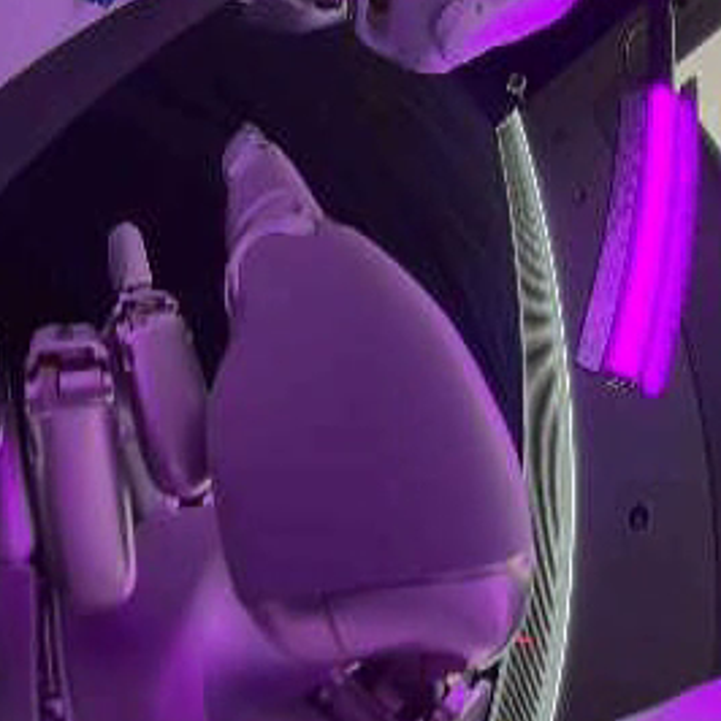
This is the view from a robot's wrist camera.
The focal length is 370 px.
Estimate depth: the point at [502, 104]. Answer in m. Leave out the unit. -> 2.31
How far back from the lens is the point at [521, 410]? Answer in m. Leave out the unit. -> 1.51
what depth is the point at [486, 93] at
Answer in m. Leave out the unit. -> 2.28
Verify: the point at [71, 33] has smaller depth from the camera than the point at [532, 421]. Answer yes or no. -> yes
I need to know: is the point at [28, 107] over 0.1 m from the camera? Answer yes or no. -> yes
